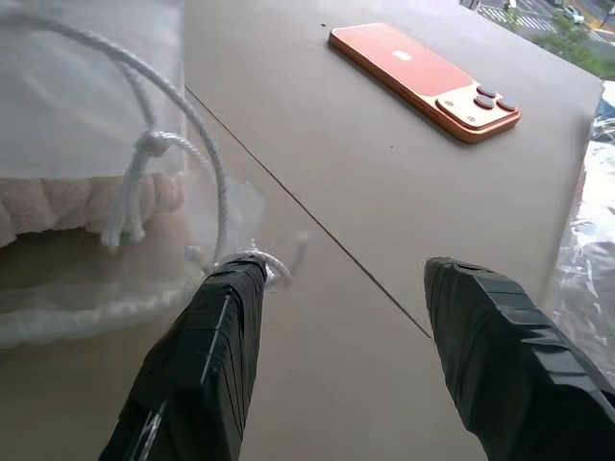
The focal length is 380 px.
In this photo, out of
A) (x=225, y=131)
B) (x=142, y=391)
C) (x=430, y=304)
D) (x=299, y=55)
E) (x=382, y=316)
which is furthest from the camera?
(x=299, y=55)

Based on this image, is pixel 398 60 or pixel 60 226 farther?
pixel 398 60

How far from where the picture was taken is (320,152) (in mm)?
214

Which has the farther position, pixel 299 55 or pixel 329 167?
pixel 299 55

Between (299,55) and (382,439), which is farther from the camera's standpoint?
(299,55)

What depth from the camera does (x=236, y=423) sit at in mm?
66

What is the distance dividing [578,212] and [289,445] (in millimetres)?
202

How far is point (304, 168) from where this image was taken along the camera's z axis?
0.663 ft

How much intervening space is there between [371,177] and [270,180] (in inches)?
2.24

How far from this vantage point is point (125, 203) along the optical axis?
11.2cm

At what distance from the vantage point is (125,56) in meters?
0.10

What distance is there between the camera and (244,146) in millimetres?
205

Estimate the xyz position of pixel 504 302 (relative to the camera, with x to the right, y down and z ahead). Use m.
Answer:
(0.036, 0.013, 0.067)

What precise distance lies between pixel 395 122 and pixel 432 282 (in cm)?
18.5

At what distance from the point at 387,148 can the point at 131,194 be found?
16.5cm

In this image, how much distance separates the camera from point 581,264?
17.8 cm

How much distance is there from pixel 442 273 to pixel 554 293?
0.12 m

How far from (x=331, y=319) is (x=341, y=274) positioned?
2.3 centimetres

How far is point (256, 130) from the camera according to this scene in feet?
0.71

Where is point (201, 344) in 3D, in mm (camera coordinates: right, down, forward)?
(-16, 18, 60)

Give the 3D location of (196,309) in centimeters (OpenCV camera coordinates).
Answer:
(-1.9, 1.4, 6.7)

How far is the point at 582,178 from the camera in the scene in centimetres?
23.9

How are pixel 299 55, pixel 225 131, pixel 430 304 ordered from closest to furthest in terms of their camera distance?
pixel 430 304 → pixel 225 131 → pixel 299 55
